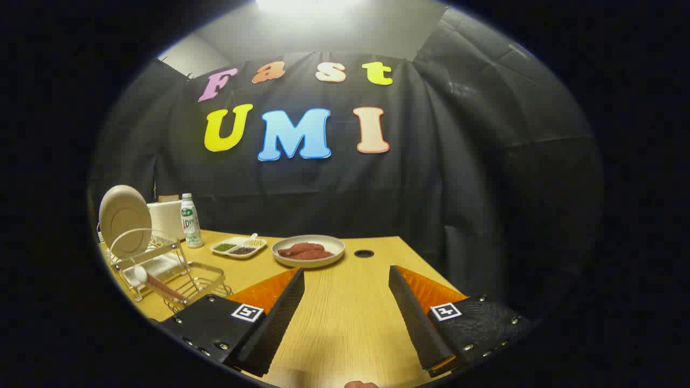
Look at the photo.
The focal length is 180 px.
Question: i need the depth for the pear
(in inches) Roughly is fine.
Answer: I don't see any pear in this image.

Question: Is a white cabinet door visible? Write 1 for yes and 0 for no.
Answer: 0

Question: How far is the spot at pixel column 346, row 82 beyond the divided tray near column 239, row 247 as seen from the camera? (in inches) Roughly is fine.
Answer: 14 in

